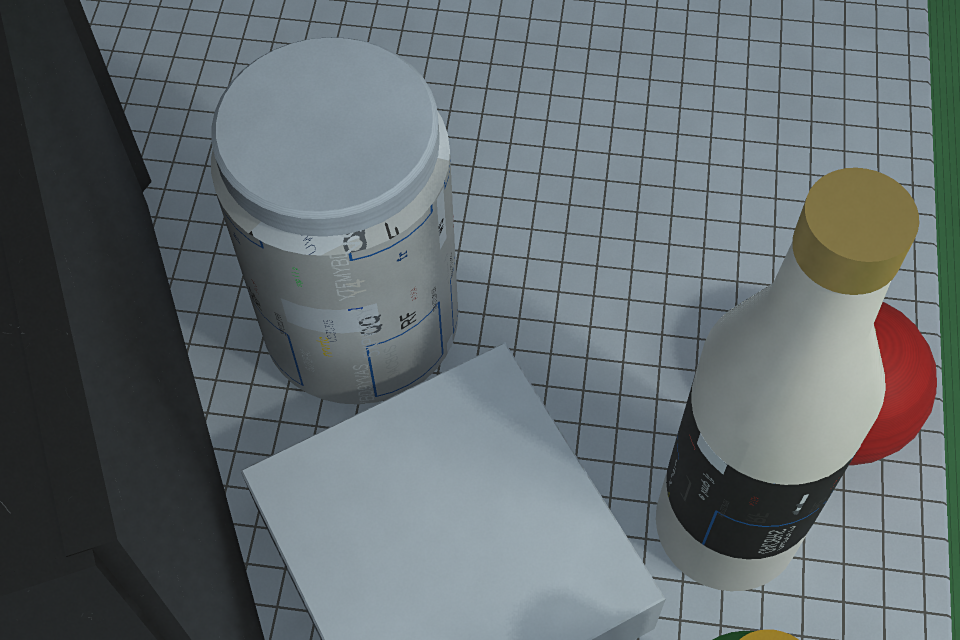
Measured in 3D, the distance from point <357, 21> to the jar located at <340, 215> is 26.5 centimeters.
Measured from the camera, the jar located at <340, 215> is 45.0 centimeters away.
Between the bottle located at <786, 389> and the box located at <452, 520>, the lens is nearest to the bottle.
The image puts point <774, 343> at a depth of 39.1 centimeters.
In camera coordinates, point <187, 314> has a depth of 60.0 centimeters.
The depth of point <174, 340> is 53.7 centimeters.
